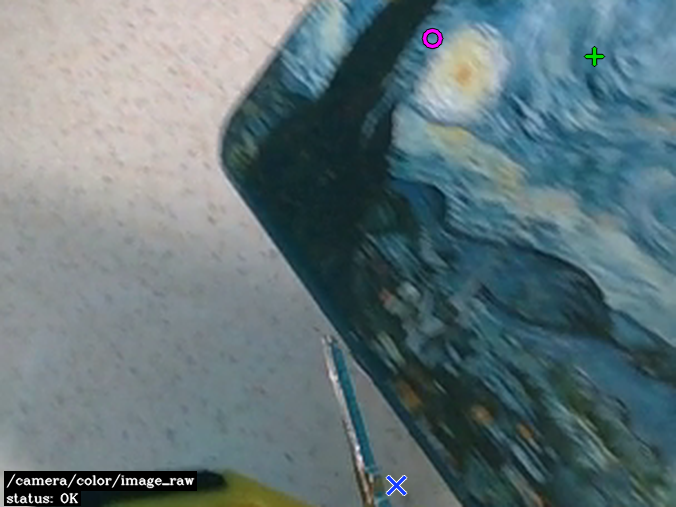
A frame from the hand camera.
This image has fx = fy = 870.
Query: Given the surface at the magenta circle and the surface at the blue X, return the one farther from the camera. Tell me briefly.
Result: The surface at the blue X lies farther out.
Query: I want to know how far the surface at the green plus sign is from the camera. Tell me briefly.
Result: The depth is 17.0 centimeters.
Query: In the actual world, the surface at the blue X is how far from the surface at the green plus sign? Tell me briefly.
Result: Straight line: 14.6 centimeters.
